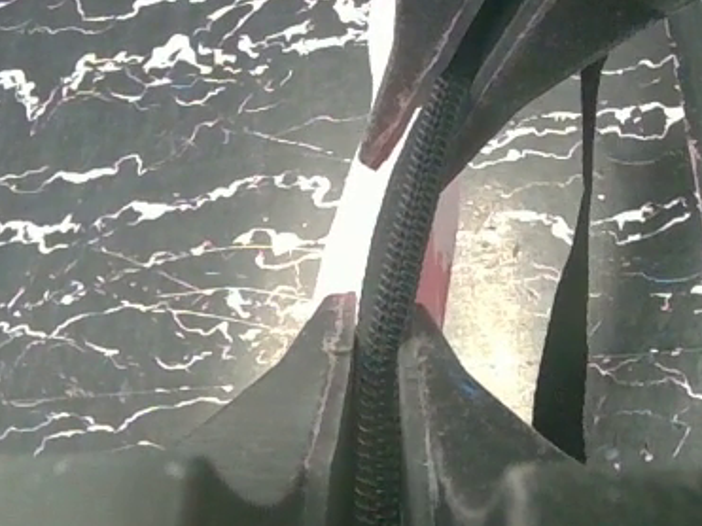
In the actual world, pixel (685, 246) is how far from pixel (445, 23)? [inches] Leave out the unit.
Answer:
14.6
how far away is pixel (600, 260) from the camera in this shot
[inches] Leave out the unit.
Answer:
18.2
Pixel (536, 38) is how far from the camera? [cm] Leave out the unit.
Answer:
11.8
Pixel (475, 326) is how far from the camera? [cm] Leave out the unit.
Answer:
47.6
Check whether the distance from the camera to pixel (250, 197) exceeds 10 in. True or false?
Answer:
True.
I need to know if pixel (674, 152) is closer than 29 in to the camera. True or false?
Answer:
True.
